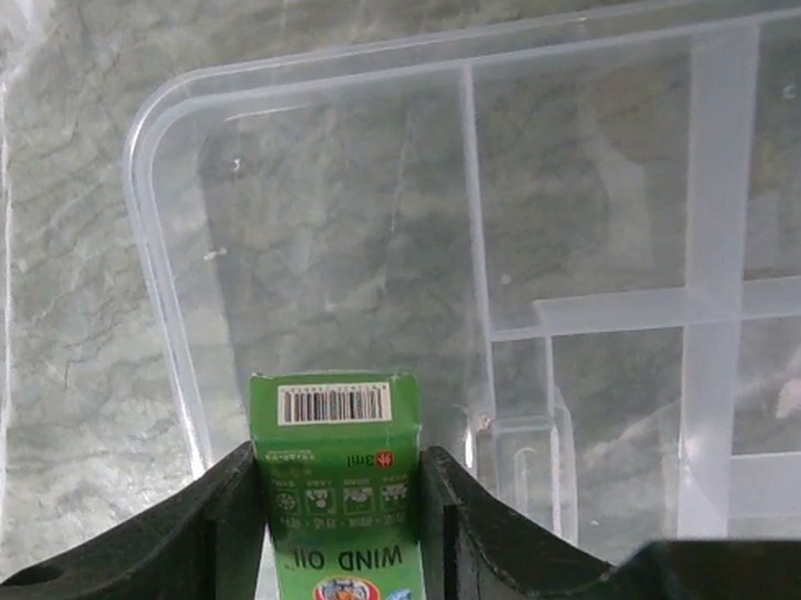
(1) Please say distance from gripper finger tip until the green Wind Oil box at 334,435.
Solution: ~22 millimetres
